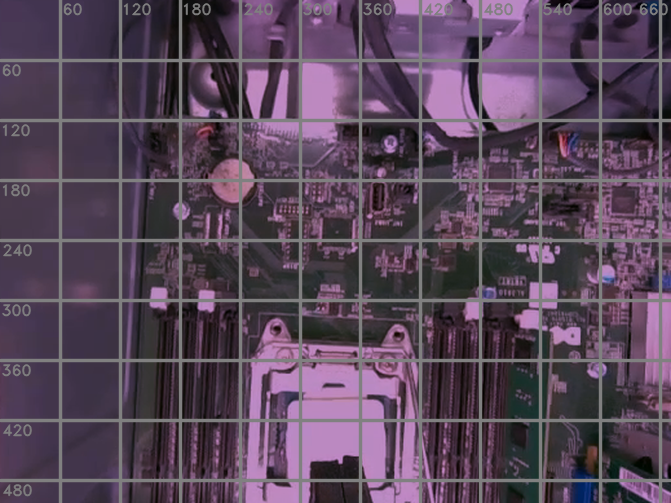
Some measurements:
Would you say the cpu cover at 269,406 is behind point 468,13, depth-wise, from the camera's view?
yep
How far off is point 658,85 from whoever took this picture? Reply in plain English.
That's 249 millimeters.
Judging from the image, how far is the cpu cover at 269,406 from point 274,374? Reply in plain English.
About 15 millimeters, straight-line.
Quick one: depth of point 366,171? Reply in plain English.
The depth is 239 millimeters.
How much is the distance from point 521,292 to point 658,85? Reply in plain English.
117 millimeters
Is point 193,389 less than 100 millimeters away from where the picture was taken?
nope
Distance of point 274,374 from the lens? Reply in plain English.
Close to 224 millimeters.
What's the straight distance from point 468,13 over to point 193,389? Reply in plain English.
184 millimeters
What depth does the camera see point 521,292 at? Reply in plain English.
Estimated at 239 millimeters.
